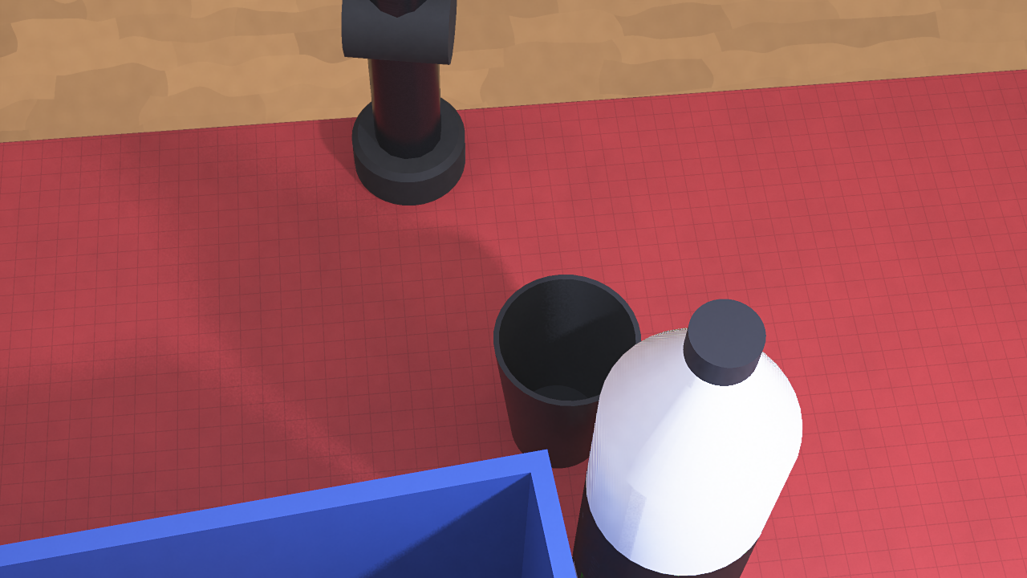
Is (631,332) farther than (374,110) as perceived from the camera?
No

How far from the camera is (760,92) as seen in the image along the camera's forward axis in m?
1.02

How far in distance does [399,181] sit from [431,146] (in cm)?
3.0

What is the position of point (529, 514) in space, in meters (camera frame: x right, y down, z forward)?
(0.007, 0.102, 0.677)

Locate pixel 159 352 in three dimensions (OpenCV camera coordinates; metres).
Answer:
(-0.216, 0.039, 0.912)

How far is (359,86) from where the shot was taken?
6.514 ft

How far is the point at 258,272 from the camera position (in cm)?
94.1

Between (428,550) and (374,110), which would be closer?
(428,550)

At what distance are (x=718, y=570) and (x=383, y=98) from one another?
361 mm

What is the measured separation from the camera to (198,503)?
865 millimetres

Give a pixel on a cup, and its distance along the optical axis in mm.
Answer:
(559, 360), 881 mm

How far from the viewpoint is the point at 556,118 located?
1.00 meters

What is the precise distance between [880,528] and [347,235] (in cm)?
37.3

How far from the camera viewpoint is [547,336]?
0.86m

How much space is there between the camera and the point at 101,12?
2.04 meters

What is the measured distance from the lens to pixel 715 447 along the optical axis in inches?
23.72

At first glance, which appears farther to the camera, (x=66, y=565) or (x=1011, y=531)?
(x=1011, y=531)

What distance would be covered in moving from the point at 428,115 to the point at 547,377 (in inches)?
6.91
